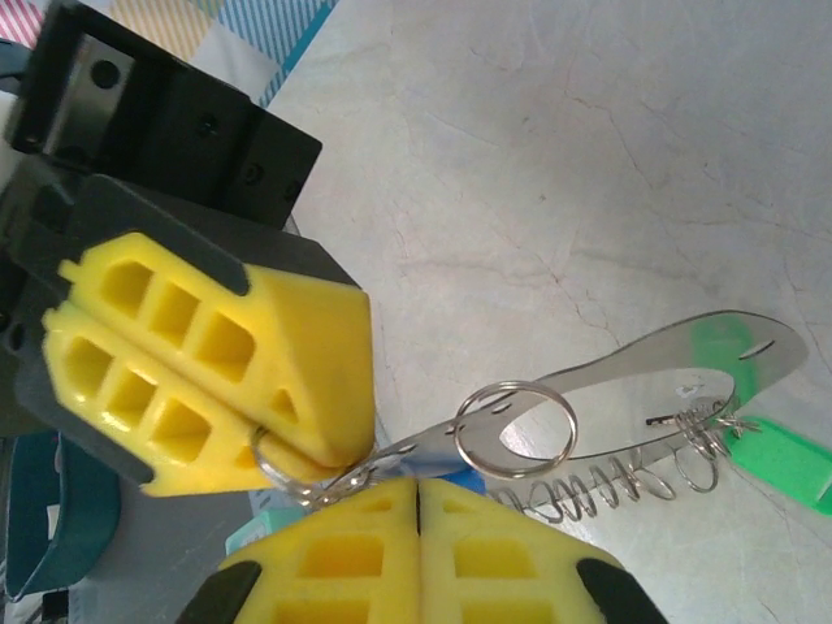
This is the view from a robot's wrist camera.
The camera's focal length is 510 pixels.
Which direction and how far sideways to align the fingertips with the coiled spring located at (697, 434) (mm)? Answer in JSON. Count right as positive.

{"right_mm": 124}

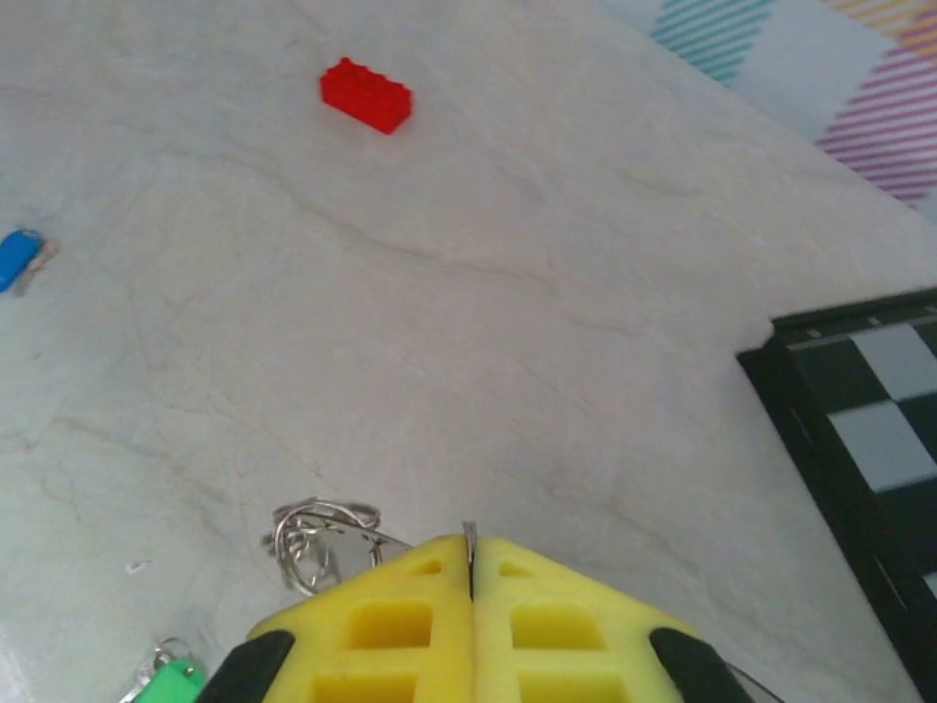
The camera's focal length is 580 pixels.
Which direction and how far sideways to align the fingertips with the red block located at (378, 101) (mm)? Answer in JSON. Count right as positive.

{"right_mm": -63}

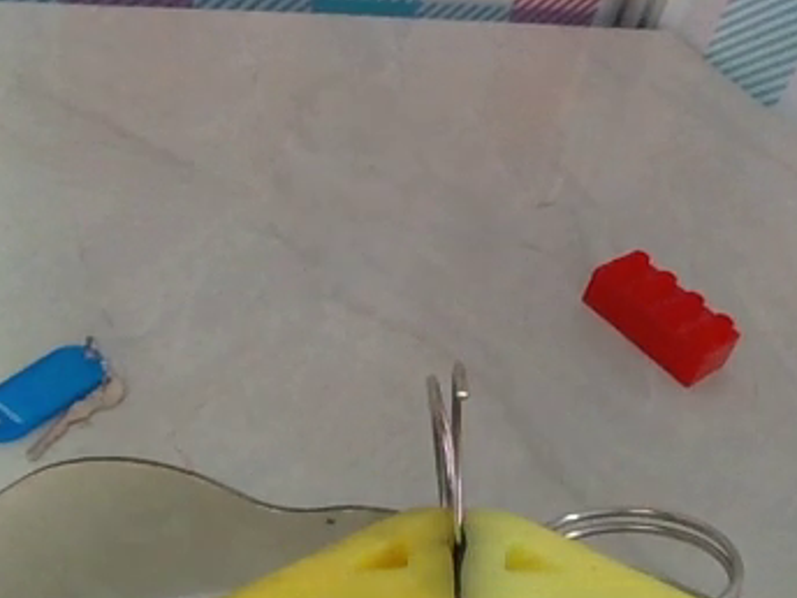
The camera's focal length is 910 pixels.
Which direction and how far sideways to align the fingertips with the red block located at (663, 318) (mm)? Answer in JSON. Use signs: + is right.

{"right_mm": 93}

